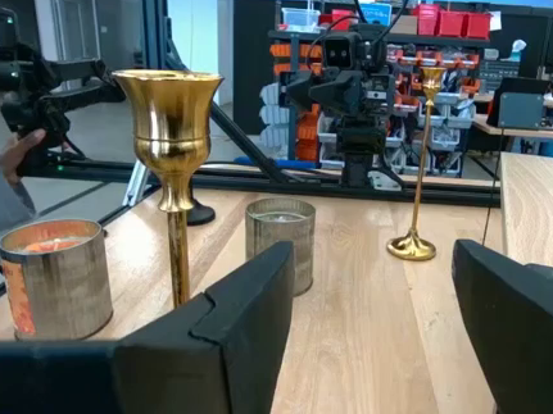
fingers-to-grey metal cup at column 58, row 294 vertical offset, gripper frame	down 151 millimeters
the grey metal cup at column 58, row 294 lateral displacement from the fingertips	left 239 millimeters
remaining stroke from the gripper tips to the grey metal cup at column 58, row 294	194 millimeters
